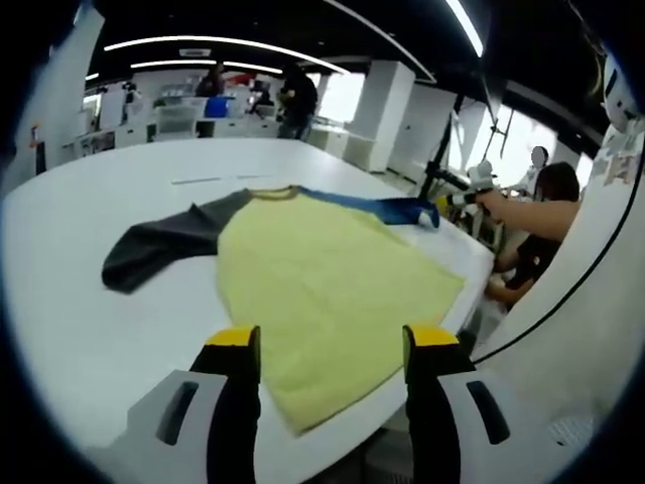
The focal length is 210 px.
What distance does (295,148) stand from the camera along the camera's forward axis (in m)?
0.959

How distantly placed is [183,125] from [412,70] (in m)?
4.467

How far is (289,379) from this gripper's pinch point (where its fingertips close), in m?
0.091

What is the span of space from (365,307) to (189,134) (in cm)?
231.7

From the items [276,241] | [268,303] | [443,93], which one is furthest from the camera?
[443,93]

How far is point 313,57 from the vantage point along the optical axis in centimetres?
413.4

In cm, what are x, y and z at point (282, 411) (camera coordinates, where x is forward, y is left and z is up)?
(13.3, 4.1, -14.5)

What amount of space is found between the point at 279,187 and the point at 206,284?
0.346 metres

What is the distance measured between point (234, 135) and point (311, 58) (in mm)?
4235

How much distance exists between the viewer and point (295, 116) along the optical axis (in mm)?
2001

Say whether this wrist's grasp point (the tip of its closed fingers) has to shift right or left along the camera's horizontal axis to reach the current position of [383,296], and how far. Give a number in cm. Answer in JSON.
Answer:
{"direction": "right", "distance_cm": 7.5}

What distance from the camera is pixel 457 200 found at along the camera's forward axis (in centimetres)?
48.4

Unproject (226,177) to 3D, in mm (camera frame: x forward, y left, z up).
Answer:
(486, 267, 155)

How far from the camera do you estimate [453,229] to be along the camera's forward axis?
0.598 m

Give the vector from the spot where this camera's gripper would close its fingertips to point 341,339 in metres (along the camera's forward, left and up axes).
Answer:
(0.088, -0.013, -0.057)

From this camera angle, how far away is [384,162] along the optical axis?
4477 millimetres

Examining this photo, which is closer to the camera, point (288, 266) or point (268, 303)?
point (268, 303)

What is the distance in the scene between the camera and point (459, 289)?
33.6 cm

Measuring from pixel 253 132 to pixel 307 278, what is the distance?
2.413 meters

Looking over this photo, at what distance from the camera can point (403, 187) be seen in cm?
416.2

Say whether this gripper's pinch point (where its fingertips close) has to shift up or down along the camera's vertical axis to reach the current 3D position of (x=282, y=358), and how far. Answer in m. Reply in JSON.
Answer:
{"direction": "down", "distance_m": 0.063}

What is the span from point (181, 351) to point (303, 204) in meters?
0.369

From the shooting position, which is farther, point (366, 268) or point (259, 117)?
point (259, 117)

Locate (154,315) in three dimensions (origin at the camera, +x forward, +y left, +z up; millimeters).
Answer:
(160, 189, -82)

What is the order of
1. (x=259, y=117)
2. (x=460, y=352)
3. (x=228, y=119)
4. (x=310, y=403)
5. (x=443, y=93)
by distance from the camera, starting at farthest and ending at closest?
1. (x=443, y=93)
2. (x=259, y=117)
3. (x=228, y=119)
4. (x=310, y=403)
5. (x=460, y=352)

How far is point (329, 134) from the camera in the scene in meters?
2.808
